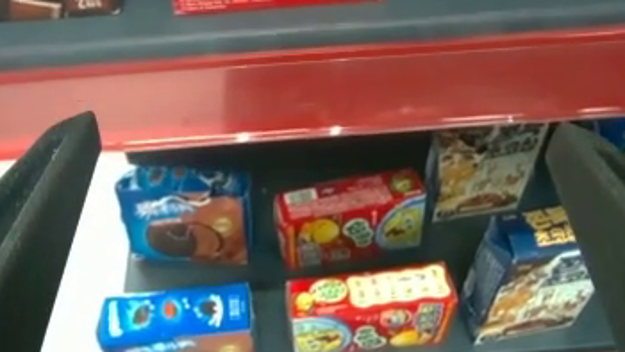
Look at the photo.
deeper of the point at (463,92) and the point at (38,259) = point at (463,92)
the red edge strip near (329,84) depth estimate (centimeters) = 23
the point at (45,217) / the red edge strip near (329,84) distance (centimeters) = 15
